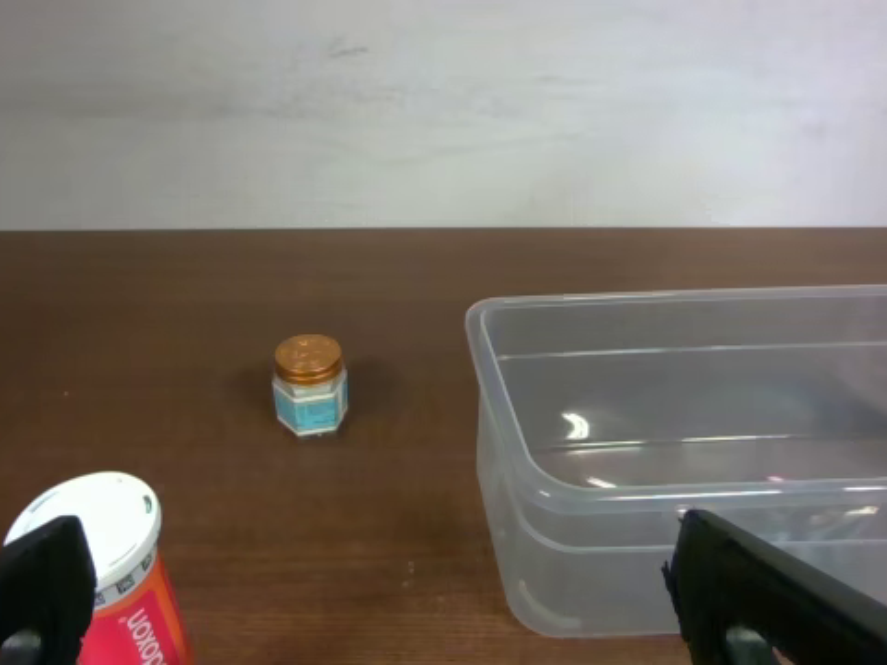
**Which way should the gold-lidded Tiger Balm jar slide to reach the nearer side edge of the photo, right or left? Answer in JSON.**
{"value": "left"}

**To widen the gap between the gold-lidded Tiger Balm jar and the white cap seen at 109,497 by nudging only the white cap seen at 109,497, which side of the white cap seen at 109,497 do you touch, left or right, in the camera's view? Answer in JSON.**
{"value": "right"}

**If you cropped rows off the top of the photo one at a time, which of the gold-lidded Tiger Balm jar or the white cap seen at 109,497 would disappear first? Answer in JSON.**
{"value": "the gold-lidded Tiger Balm jar"}

**If the only one of the white cap seen at 109,497 and the gold-lidded Tiger Balm jar left unmoved is the one nearest the lens, is the gold-lidded Tiger Balm jar left unmoved? Answer in JSON.**
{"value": "no"}

